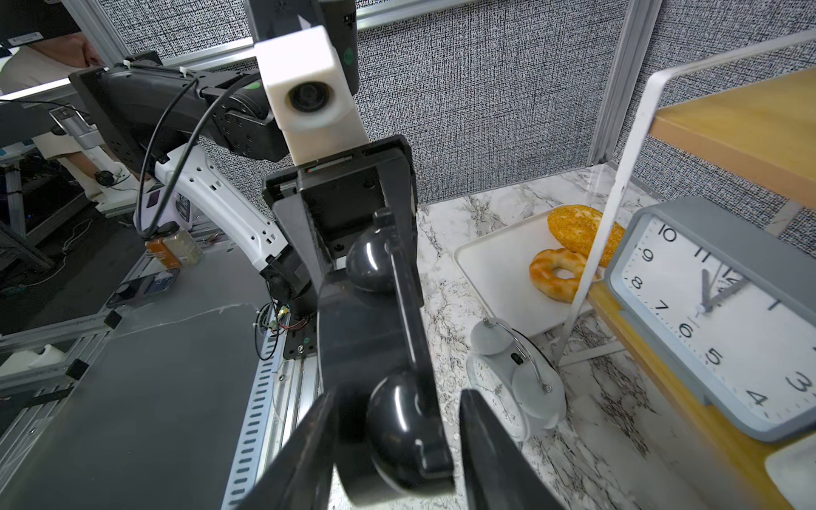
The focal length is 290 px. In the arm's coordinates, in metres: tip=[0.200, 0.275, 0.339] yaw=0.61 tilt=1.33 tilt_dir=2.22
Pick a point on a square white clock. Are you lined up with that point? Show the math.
Square white clock: pixel (712, 287)
Where the gripper would land if lowered vertically: (399, 410)
Offset right in the picture ≈ 0.217 m
Offset up in the picture ≈ 0.103 m
Picture right, in the arm's axes = (cos(yaw), sin(yaw)) = (cos(0.61), sin(0.61)) = (0.820, 0.573)
Picture up, in the arm's axes = (-sin(yaw), cos(yaw)) = (-0.573, 0.820)
Move = offset right × picture right + offset up × picture up = 0.217 × (0.820, 0.573) + 0.103 × (-0.573, 0.820) = (0.119, 0.209) m
Goal = tip + move = (0.200, 0.275) + (0.119, 0.209) = (0.319, 0.484) m
Length of the move = √(0.119² + 0.209²) = 0.241 m
Lined up (within 0.02 m)? 0.241 ≥ 0.02, so no
